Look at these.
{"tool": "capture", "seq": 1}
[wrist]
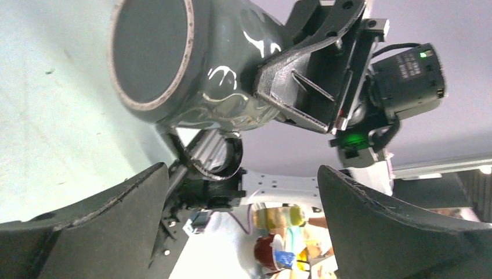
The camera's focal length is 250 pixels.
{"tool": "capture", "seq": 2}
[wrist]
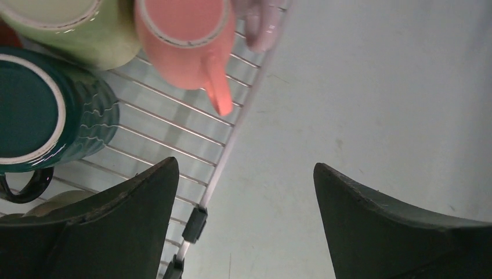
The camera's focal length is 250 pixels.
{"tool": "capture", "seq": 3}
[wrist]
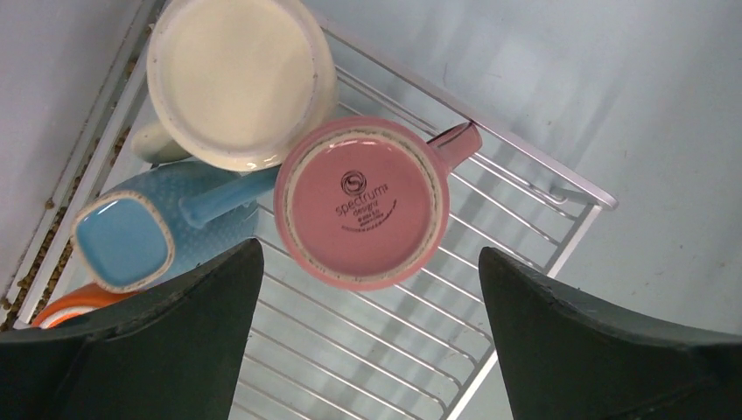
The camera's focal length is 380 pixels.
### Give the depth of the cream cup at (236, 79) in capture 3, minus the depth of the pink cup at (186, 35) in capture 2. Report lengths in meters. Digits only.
0.038

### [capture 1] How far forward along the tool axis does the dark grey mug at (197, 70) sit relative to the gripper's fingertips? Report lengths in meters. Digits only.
0.012

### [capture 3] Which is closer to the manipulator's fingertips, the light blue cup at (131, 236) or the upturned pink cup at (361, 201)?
upturned pink cup

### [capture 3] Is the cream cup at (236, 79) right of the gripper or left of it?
left

